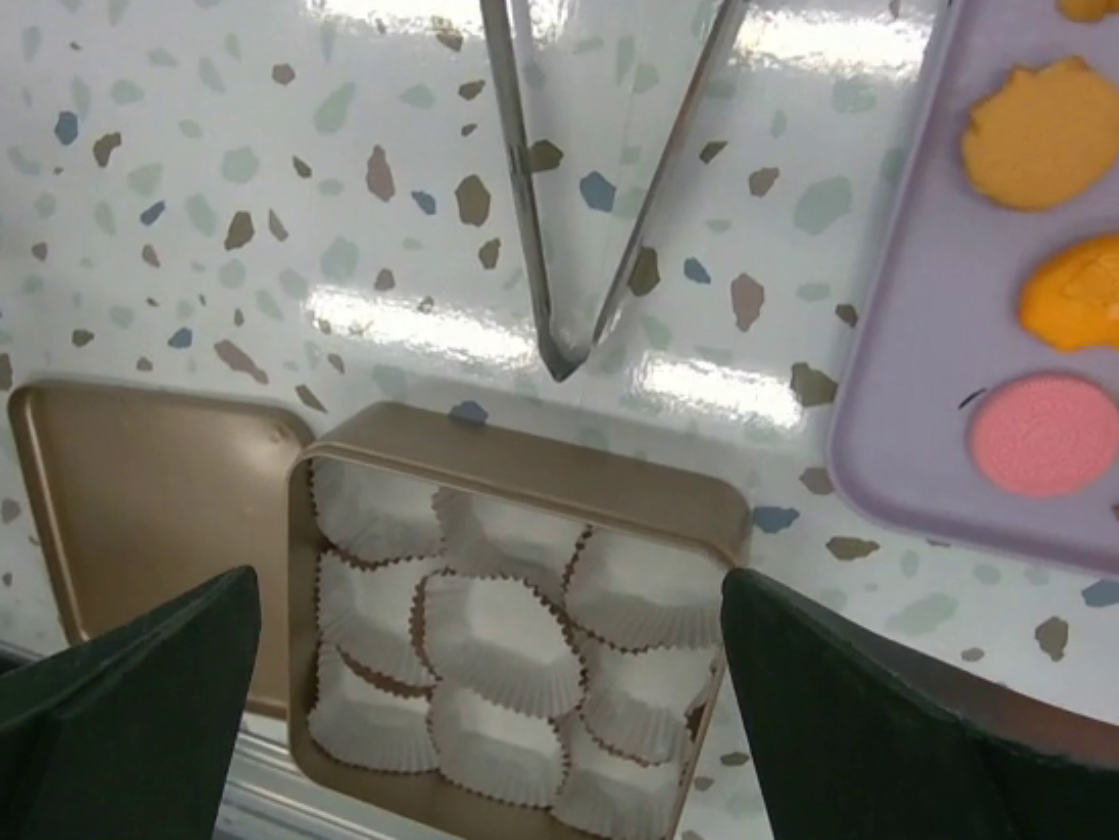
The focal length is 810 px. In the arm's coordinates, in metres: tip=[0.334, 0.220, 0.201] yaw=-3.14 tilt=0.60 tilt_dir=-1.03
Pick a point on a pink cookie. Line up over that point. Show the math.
Pink cookie: pixel (1048, 430)
Where the gripper would land: (653, 369)
Error right in the picture: about 0.137 m
Error up in the picture: about -0.009 m
Picture right, in the arm's axes = (cos(yaw), sin(yaw)) = (cos(-3.14), sin(-3.14)) = (-1.000, -0.002)
Picture up, in the arm's axes = (-sin(yaw), cos(yaw)) = (0.002, -1.000)
Move = error right * picture right + error up * picture up = 0.137 * (-1.000, -0.002) + (-0.009) * (0.002, -1.000) = (-0.137, 0.009) m
New position = tip + move = (0.334, 0.220) + (-0.137, 0.009) = (0.197, 0.229) m
Distance to move = sqrt((-0.137)^2 + 0.009^2) = 0.137 m
Lined up already (within 0.02 m)? 0.137 >= 0.02, so no
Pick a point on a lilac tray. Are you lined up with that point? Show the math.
Lilac tray: pixel (940, 338)
Where the gripper would land: (653, 369)
Error right in the picture: about 0.099 m
Error up in the picture: about 0.019 m
Picture right, in the arm's axes = (cos(yaw), sin(yaw)) = (cos(-3.14), sin(-3.14)) = (-1.000, -0.002)
Picture up, in the arm's axes = (-sin(yaw), cos(yaw)) = (0.002, -1.000)
Move = error right * picture right + error up * picture up = 0.099 * (-1.000, -0.002) + 0.019 * (0.002, -1.000) = (-0.099, -0.019) m
New position = tip + move = (0.334, 0.220) + (-0.099, -0.019) = (0.235, 0.201) m
Distance to move = sqrt((-0.099)^2 + (-0.019)^2) = 0.101 m
Lined up (within 0.02 m)? 0.101 >= 0.02, so no
